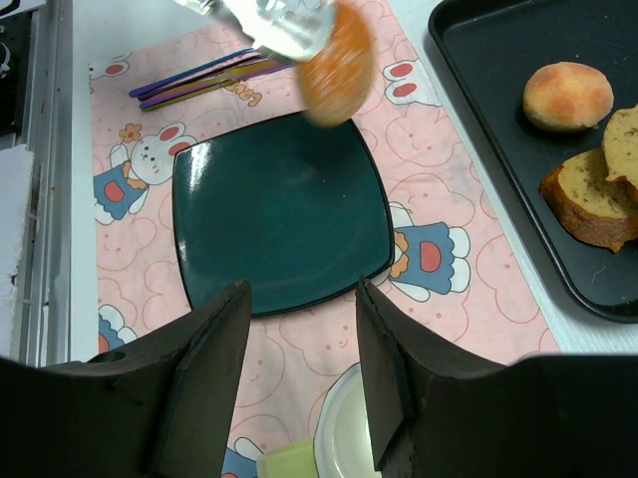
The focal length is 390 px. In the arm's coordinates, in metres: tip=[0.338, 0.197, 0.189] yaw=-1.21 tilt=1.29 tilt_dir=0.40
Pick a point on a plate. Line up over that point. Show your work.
Plate: at (279, 209)
Where the gripper would land: (339, 350)
Error right in the image ≈ -0.050 m
Error up in the image ≈ 0.119 m
Image right, in the arm's axes = (cos(yaw), sin(yaw)) = (cos(-1.21), sin(-1.21)) = (0.353, -0.936)
Image up, in the arm's axes = (-sin(yaw), cos(yaw)) = (0.936, 0.353)
Move = error right * image right + error up * image up = -0.050 * (0.353, -0.936) + 0.119 * (0.936, 0.353) = (0.094, 0.089) m
Target = tip + move = (0.338, 0.197) + (0.094, 0.089) = (0.432, 0.286) m
Length of the move = sqrt(0.094^2 + 0.089^2) = 0.129 m
Already lined up (within 0.02 m)? 0.129 >= 0.02, so no
